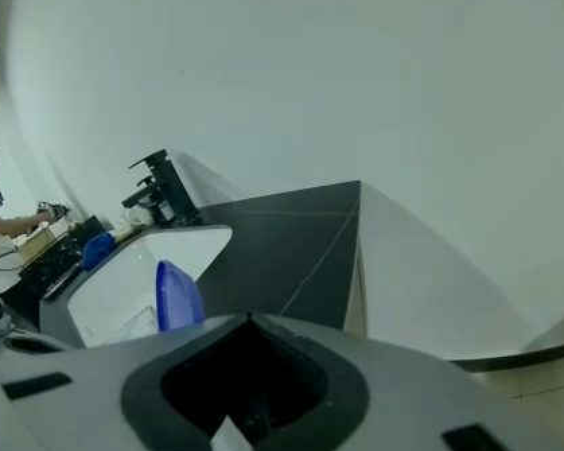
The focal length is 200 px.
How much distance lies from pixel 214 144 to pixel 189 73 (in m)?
0.155

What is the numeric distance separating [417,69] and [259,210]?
340 mm

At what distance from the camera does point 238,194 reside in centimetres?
45.0

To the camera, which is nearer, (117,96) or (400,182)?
(400,182)

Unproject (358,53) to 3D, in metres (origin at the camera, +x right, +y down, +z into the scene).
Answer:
(0.117, -0.239, 0.230)

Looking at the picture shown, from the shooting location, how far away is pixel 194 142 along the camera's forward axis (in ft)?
1.324

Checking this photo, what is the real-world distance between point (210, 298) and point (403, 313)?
1.544 feet

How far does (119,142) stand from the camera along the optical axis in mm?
479

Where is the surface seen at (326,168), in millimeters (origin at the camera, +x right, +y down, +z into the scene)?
(79, -98, 350)

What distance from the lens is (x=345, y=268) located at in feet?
0.644

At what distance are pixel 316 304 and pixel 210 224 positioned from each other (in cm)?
30.9

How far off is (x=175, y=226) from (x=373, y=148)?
0.464 m

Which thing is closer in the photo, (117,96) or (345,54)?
(345,54)

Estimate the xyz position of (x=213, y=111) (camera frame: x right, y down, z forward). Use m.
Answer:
(-0.129, -0.225, 0.348)

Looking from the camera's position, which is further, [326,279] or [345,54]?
[345,54]

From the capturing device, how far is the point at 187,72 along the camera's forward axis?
0.309 metres

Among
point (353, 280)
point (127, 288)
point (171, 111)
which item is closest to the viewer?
point (353, 280)

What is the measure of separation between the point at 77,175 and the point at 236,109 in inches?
40.89

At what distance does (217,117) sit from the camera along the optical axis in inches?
13.90

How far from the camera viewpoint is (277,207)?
361mm

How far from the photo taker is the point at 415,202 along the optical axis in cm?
32.7

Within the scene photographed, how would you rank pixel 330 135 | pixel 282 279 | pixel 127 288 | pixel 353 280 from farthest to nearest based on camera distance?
pixel 127 288
pixel 330 135
pixel 282 279
pixel 353 280

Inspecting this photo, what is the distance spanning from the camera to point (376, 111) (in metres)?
0.270
